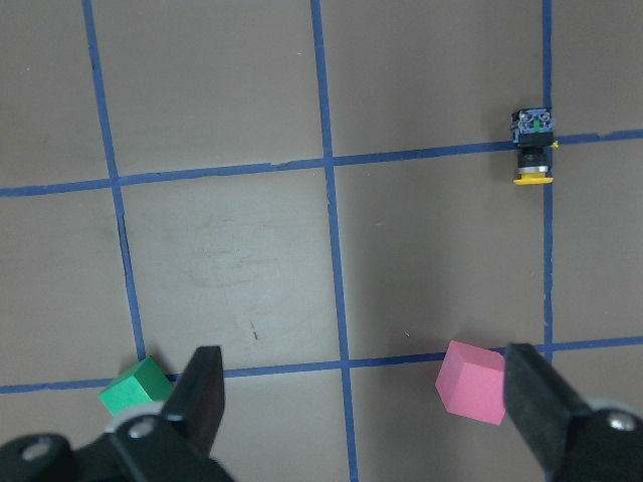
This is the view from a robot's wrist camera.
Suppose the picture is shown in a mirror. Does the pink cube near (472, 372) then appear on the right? no
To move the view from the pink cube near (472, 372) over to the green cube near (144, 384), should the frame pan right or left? left
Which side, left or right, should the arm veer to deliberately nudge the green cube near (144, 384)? left
